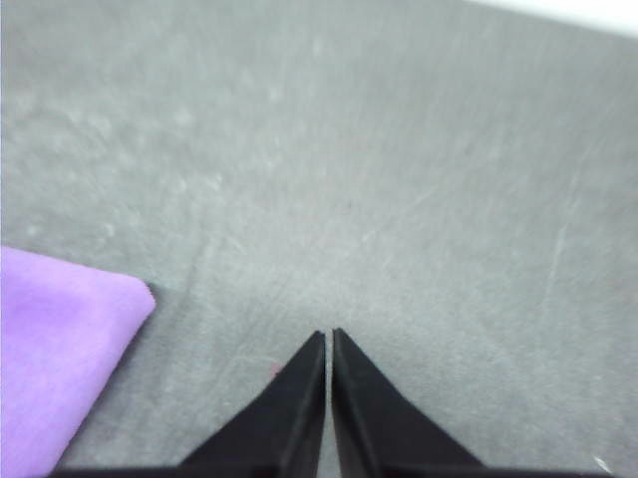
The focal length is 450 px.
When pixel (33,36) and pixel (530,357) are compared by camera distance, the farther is pixel (33,36).
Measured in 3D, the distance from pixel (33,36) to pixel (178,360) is 39.2 centimetres.
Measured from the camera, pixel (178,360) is 27.0 centimetres away.
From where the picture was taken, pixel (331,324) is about 29.2 centimetres away.
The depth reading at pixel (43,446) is 21.3 centimetres.
